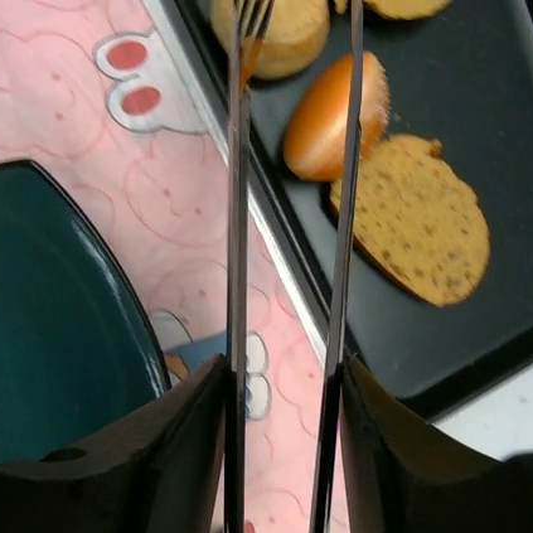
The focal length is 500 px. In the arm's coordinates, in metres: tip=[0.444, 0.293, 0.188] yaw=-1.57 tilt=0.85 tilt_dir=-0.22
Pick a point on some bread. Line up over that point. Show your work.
Bread: pixel (286, 38)
Going straight down, the gripper lands at: (228, 319)
Error right in the image ≈ 0.026 m
Error up in the image ≈ 0.156 m
Image right, in the arm's axes = (cos(yaw), sin(yaw)) = (cos(-1.57), sin(-1.57)) = (0.001, -1.000)
Image up, in the arm's axes = (-sin(yaw), cos(yaw)) = (1.000, 0.001)
Move = error right × image right + error up × image up = 0.026 × (0.001, -1.000) + 0.156 × (1.000, 0.001) = (0.156, -0.026) m
Target = tip + move = (0.444, 0.293) + (0.156, -0.026) = (0.600, 0.267) m
Length of the move = √(0.156² + (-0.026)²) = 0.158 m
Lined up before the move (within 0.02 m)? 0.158 ≥ 0.02, so no
